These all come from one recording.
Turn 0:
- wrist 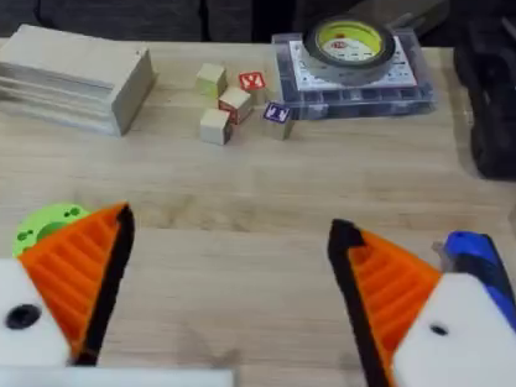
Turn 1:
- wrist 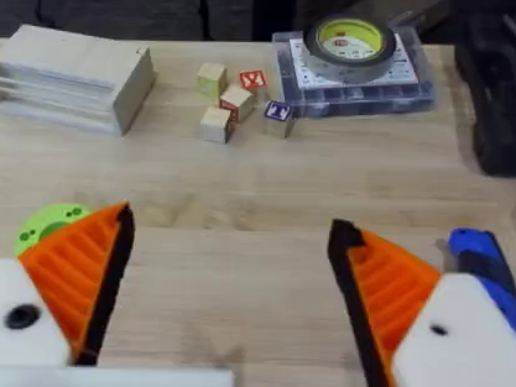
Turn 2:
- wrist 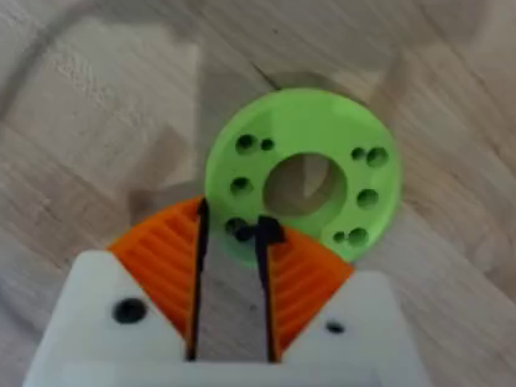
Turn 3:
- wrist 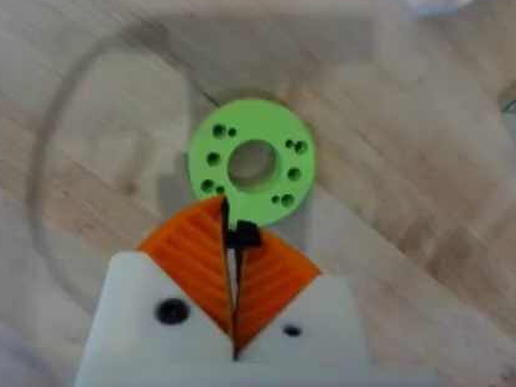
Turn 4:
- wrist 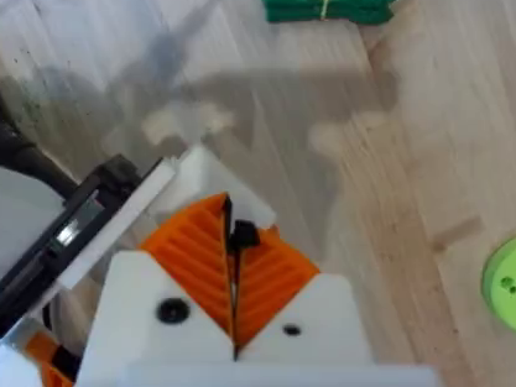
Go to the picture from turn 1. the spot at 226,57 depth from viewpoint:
641 millimetres
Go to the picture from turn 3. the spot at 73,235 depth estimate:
316 millimetres
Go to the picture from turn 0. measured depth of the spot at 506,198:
523 millimetres
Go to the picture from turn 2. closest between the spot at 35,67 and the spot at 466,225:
the spot at 35,67
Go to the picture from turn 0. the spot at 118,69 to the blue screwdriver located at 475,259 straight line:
443 millimetres
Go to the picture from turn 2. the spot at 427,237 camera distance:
240 millimetres
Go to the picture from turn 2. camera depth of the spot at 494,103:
221 millimetres
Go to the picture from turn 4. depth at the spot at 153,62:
360 millimetres
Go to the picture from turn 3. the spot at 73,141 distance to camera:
298 millimetres
